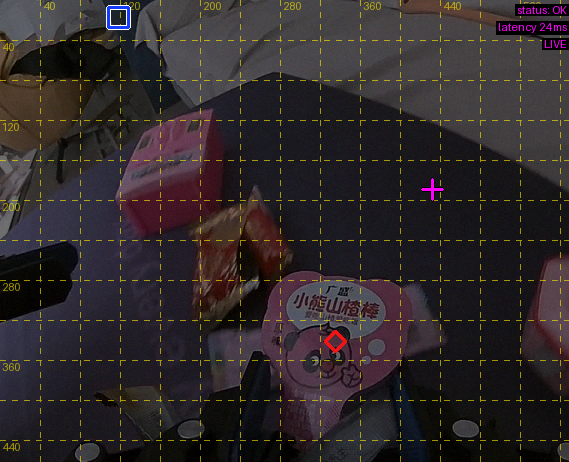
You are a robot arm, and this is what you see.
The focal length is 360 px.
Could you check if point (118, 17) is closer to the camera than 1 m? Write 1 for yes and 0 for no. 0
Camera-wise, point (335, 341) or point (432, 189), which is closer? Point (335, 341).
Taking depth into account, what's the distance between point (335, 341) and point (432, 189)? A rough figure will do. About 0.17 m.
